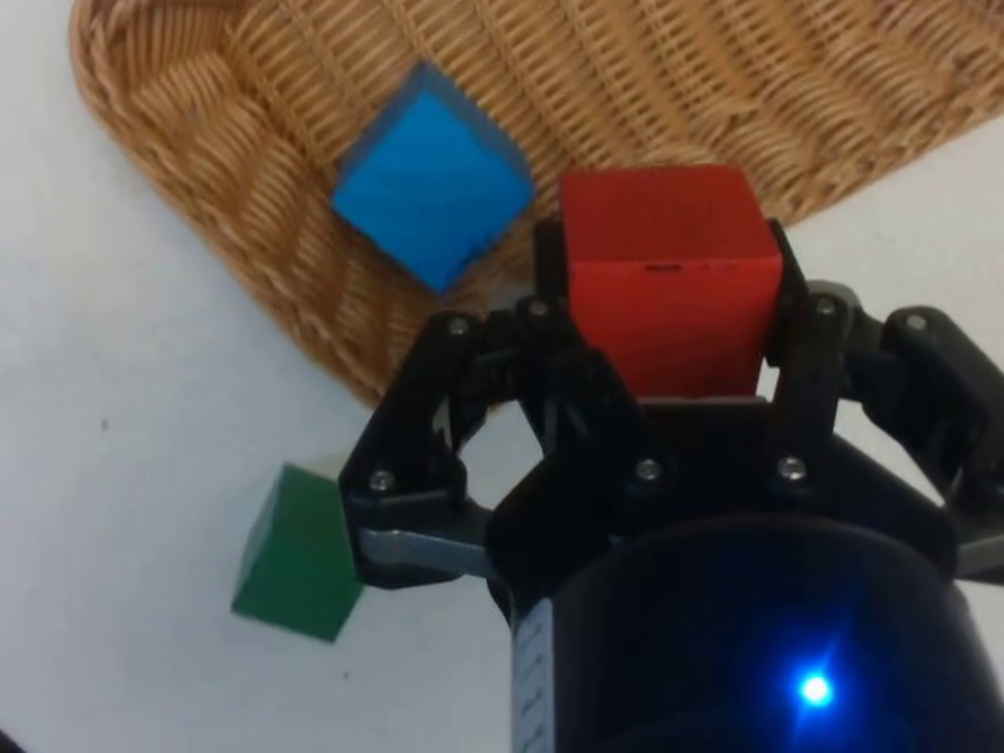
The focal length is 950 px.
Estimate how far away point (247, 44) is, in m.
0.34
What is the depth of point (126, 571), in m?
0.47
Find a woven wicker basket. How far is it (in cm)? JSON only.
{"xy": [239, 101], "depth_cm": 34.1}
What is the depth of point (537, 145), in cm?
36.2
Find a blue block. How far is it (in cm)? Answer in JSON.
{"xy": [433, 184], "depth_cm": 31.0}
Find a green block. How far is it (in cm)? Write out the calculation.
Pixel: (298, 584)
Opposite edges: (285, 628), (331, 480)
Size in pixels = √((331 − 285)² + (628 − 480)²) = 155 px
Real size ≈ 6.8 cm
Distance from the camera = focal length × real size ÷ size in pixels = 950 × 6.8 ÷ 155 = 41.7 cm
